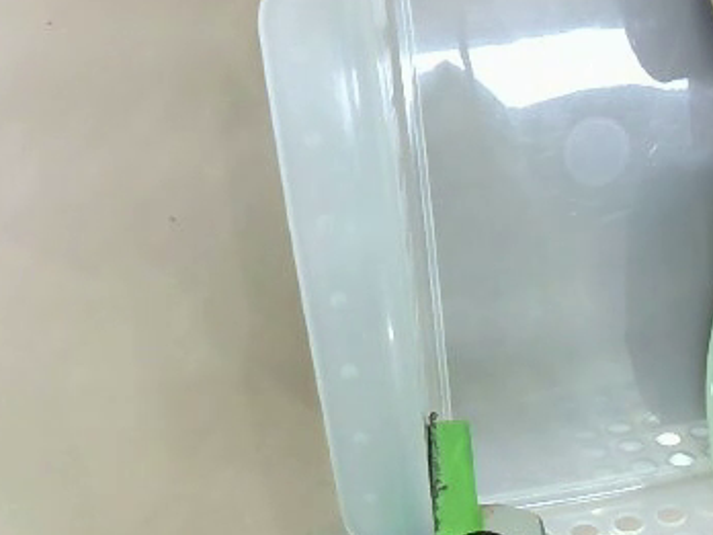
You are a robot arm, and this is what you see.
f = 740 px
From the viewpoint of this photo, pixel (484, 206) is 16.6 cm away.
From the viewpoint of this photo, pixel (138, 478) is 19.2 cm away.
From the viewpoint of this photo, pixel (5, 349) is 17.9 cm away.
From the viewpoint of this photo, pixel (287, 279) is 17.1 cm away.
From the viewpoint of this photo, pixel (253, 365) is 17.9 cm away.
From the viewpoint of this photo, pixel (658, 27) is 15.0 cm away.
